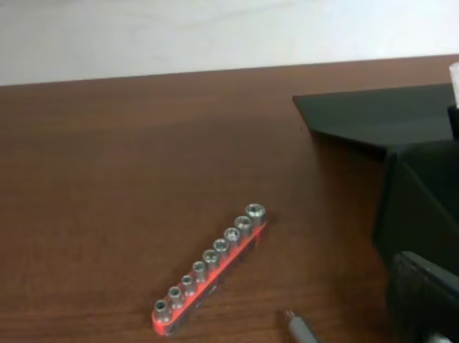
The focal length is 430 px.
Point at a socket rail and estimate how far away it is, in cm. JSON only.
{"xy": [201, 282], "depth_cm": 28.6}
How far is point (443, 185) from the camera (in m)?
0.297
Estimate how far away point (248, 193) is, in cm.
38.8
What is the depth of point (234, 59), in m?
0.623
